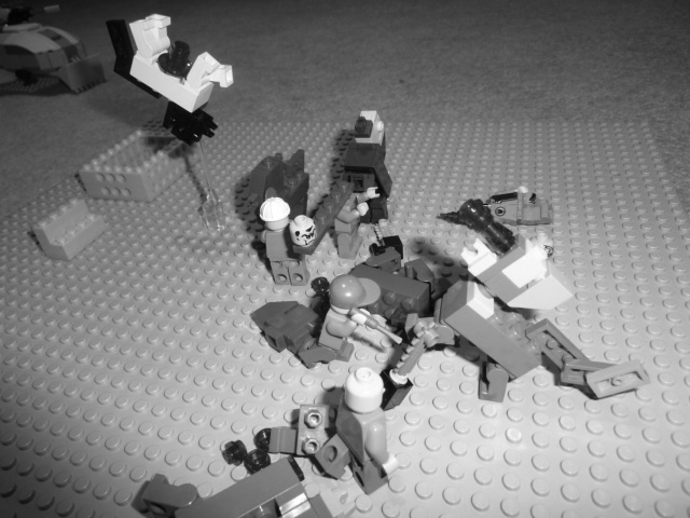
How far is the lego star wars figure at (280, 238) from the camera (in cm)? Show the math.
Edge pixels: (268, 197), (295, 286)
Physical size ≈ 4.2 cm
Size in pixels = √((295 − 268)² + (286 − 197)²) = 93 px
Focal length ≈ 500 px
Depth = focal length × physical size ÷ size in pixels = 500 × 4.2 ÷ 93 = 22.6 cm
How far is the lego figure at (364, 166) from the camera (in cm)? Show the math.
Edge pixels: (361, 111), (377, 223)
Physical size ≈ 5.8 cm
Size in pixels = √((377 − 361)² + (223 − 111)²) = 113 px
Depth = focal length × physical size ÷ size in pixels = 500 × 5.8 ÷ 113 = 25.7 cm
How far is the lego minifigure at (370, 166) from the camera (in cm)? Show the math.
Edge pixels: (361, 111), (375, 223)
Physical size ≈ 5.8 cm
Size in pixels = √((375 − 361)² + (223 − 111)²) = 113 px
Depth = focal length × physical size ÷ size in pixels = 500 × 5.8 ÷ 113 = 25.7 cm
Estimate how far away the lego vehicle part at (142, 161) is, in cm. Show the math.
Edge pixels: (92, 197), (179, 140)
Physical size ≈ 7.2 cm
Size in pixels = √((179 − 92)² + (197 − 140)²) = 104 px
Depth = focal length × physical size ÷ size in pixels = 500 × 7.2 ÷ 104 = 34.6 cm
